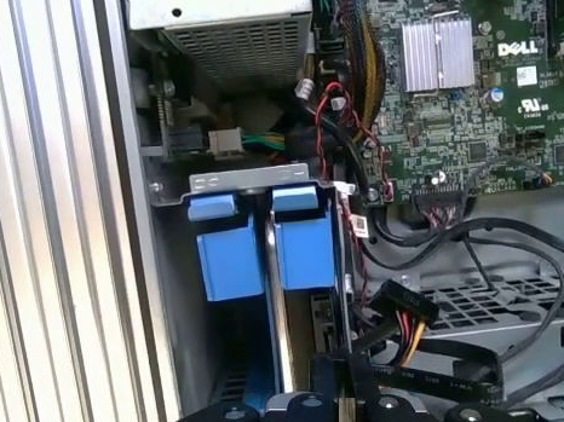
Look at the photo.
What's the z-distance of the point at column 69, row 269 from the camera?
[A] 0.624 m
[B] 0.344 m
[B] 0.344 m
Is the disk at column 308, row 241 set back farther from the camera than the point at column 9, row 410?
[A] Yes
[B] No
[B] No
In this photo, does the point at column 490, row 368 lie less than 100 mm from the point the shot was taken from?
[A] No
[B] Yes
[A] No
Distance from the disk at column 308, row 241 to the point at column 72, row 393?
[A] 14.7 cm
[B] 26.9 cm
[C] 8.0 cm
[B] 26.9 cm
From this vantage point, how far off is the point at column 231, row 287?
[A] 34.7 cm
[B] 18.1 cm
[B] 18.1 cm
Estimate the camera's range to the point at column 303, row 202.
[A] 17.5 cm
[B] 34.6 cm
[A] 17.5 cm
